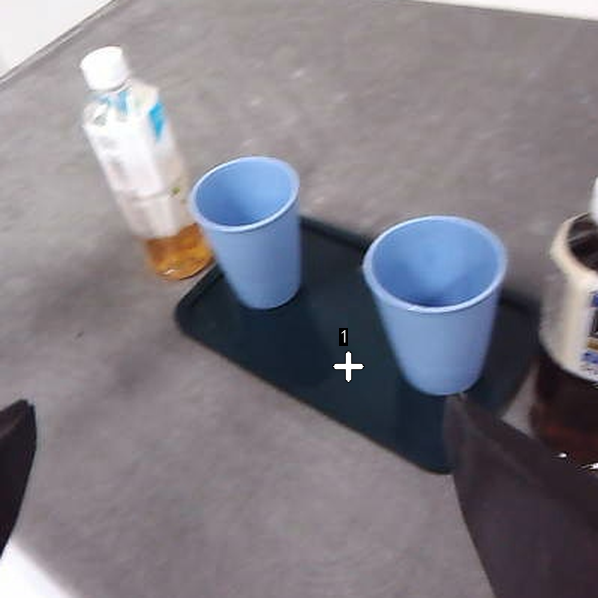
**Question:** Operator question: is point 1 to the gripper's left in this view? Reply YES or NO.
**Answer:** NO

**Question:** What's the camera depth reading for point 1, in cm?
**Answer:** approximately 50.5 centimetres

